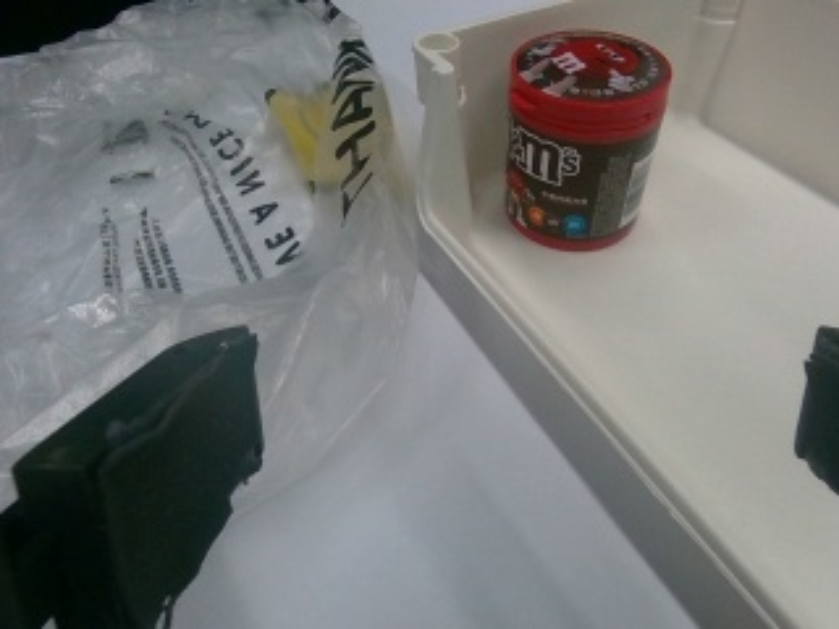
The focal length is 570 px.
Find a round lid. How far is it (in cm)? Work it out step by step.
Pixel: (588, 74)
Edges: (512, 77), (669, 77)
Size in pixels = 669 − 512 = 157 px
Real size ≈ 6.0 cm
Distance from the camera = focal length × real size ÷ size in pixels = 570 × 6.0 ÷ 157 = 21.8 cm
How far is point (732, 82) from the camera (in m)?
0.312
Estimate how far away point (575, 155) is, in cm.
22.2
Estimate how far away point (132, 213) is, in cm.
26.8
